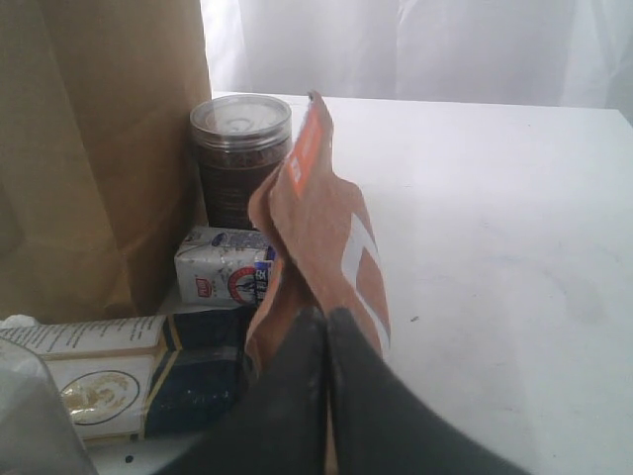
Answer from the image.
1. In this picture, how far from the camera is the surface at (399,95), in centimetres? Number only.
81.1
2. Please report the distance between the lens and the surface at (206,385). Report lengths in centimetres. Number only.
28.1
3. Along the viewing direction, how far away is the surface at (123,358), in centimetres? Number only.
29.7
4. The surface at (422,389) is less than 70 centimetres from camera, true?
Yes.
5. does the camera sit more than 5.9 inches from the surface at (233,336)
Yes.
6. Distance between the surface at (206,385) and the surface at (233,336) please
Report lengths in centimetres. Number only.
3.8
